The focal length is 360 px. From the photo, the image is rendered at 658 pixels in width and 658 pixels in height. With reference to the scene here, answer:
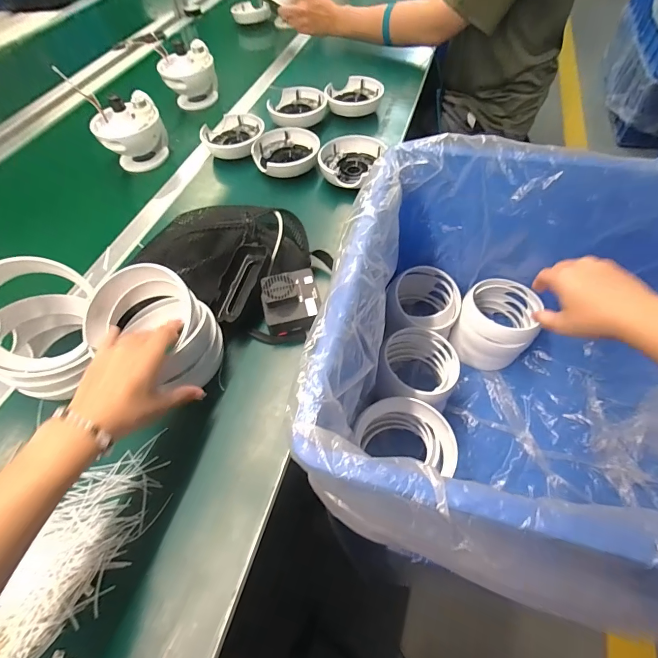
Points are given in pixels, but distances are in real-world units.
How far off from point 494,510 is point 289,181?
60.7 cm

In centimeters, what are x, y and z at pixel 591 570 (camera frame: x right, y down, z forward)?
(16.5, 15.2, 22.6)

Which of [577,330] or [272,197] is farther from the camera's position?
[272,197]

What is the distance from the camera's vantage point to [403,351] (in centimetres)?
58.4

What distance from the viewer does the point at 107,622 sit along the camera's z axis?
0.304m

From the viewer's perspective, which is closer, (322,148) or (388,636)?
(322,148)

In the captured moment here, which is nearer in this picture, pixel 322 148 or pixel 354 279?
pixel 354 279

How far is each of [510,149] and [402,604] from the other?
97.9cm

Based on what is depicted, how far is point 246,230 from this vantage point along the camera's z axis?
489mm

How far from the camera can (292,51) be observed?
105.6 cm

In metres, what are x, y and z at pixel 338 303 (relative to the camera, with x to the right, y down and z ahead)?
(0.008, -0.023, 0.320)

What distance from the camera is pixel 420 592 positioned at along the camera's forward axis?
872 mm

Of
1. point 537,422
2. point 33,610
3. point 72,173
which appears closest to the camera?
point 33,610

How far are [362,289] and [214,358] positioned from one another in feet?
0.627

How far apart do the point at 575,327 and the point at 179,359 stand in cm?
37.0

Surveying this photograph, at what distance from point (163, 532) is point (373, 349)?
0.268 metres

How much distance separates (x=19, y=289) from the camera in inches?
16.63

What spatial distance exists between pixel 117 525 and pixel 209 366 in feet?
0.563

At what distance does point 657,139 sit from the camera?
177.7 centimetres

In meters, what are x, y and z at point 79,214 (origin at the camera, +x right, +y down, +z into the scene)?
(-0.719, -0.329, 1.034)

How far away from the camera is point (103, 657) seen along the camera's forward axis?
291 millimetres

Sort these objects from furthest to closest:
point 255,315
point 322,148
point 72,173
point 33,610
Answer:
point 72,173 > point 322,148 > point 255,315 > point 33,610

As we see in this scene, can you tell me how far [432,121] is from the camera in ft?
3.378
